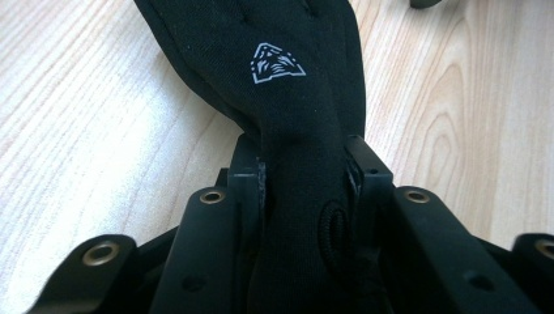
**How far away from the viewer does the spot at (102, 135) sit, in mm? No need to be exact.**
117 mm.

**The spot at (515, 153) — depth, in mm? No need to be exact.**
158 mm.

**How much is the distance from the spot at (515, 153) to the spot at (15, 223), in mm? No need to be exact.**
237 mm.

**what is distance of the spot at (106, 119) to the camera
Use mm. No need to be exact.**
119 mm.

**Camera-to-spot at (498, 177) range, in mm? No need to be exact.**
151 mm.

